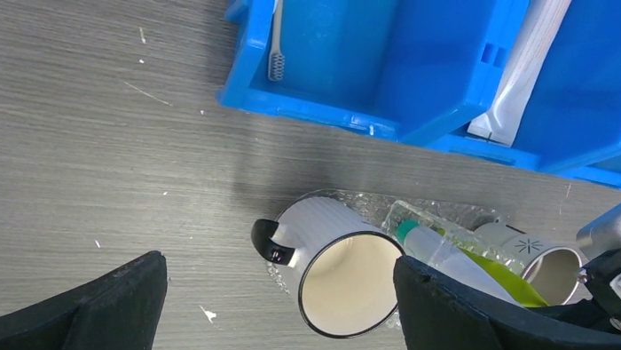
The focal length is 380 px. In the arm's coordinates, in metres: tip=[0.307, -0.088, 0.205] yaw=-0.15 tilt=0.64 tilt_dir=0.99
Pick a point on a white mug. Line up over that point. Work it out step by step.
White mug: pixel (349, 273)
Spot straight below the gripper: (215, 172)
Error right in the image ≈ 0.112 m
Error up in the image ≈ -0.092 m
Image right, in the arm's axes = (cos(yaw), sin(yaw)) = (cos(-0.15), sin(-0.15)) = (0.989, -0.149)
Image up, in the arm's axes = (-sin(yaw), cos(yaw)) = (0.149, 0.989)
Move = error right × image right + error up × image up = 0.112 × (0.989, -0.149) + (-0.092) × (0.149, 0.989) = (0.097, -0.108) m
New position = tip + move = (0.307, -0.088) + (0.097, -0.108) = (0.404, -0.196) m
Distance to move = √(0.097² + (-0.108)²) = 0.145 m
Lined up before moving (within 0.02 m)? 0.145 ≥ 0.02, so no
